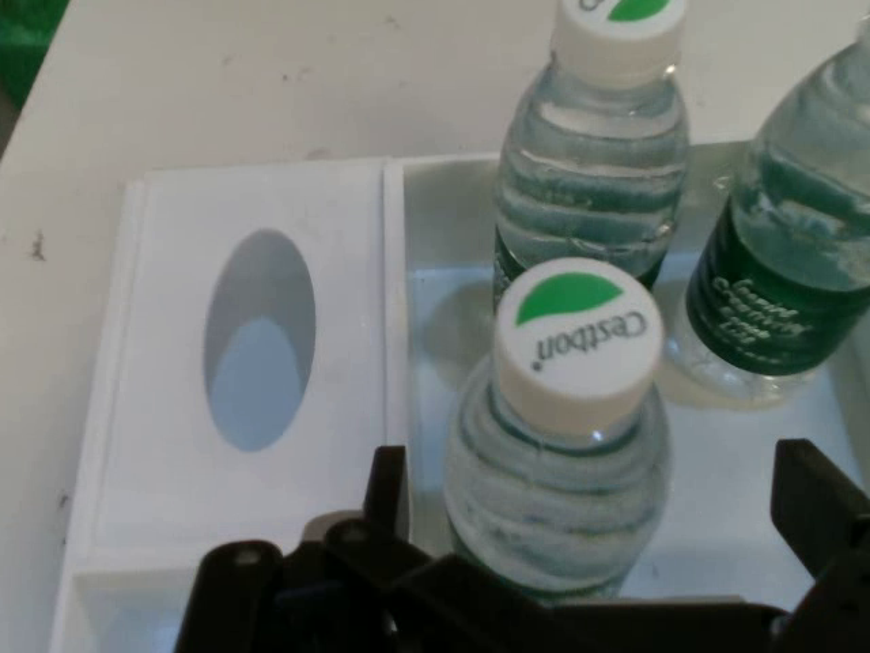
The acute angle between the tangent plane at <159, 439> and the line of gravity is 88 degrees.
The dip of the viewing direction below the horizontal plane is 60 degrees.
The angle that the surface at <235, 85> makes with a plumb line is 90 degrees.
